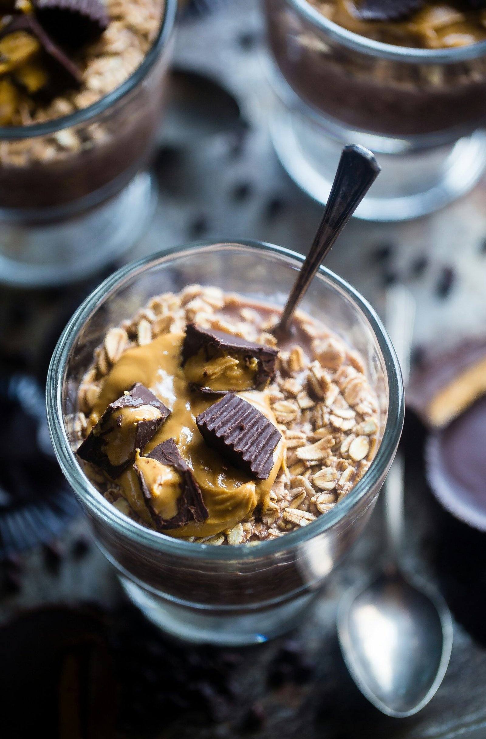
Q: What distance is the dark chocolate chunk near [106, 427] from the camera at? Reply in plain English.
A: It's 24.7cm away.
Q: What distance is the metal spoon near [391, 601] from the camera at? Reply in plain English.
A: It's 31.8cm away.
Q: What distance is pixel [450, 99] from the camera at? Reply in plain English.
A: It's 31.8cm away.
